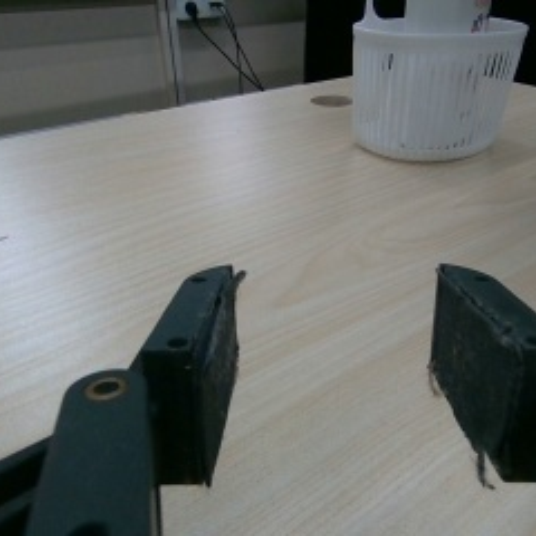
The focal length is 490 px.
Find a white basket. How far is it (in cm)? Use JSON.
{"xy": [432, 79], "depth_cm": 34.5}
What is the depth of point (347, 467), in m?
0.161
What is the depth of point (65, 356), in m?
0.204
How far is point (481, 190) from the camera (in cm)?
35.1
